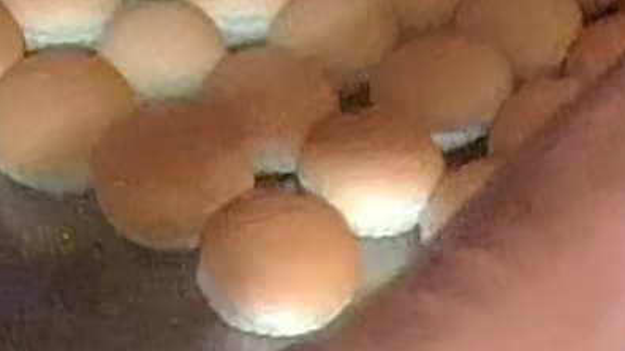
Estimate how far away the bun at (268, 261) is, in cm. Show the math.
Edges: (196, 264), (362, 263)
Physical size ≈ 10.1 cm
Size in the image = √((362 − 196)² + (264 − 263)²) = 166 px
Focal length ≈ 1210 px
Depth = focal length × physical size ÷ size in the image = 1210 × 10.1 ÷ 166 = 73.6 cm
